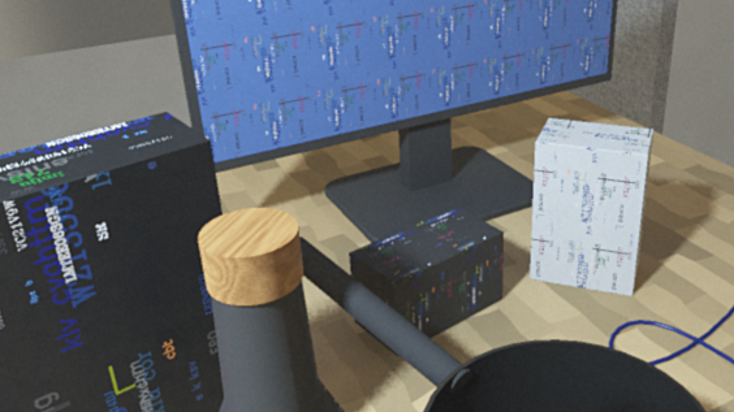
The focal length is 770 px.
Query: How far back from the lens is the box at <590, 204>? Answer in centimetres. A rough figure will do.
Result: 67 centimetres.
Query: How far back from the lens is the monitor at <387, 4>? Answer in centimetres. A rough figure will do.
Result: 77 centimetres.
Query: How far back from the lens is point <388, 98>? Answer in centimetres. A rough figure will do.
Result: 81 centimetres.
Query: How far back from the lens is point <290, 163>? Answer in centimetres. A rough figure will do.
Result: 100 centimetres.
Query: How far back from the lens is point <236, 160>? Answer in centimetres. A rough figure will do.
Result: 77 centimetres.
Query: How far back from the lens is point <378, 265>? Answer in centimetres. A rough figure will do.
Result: 64 centimetres.
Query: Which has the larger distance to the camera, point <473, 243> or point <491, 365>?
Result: Point <473, 243>.
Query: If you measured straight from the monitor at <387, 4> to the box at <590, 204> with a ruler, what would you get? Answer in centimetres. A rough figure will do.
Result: 29 centimetres.
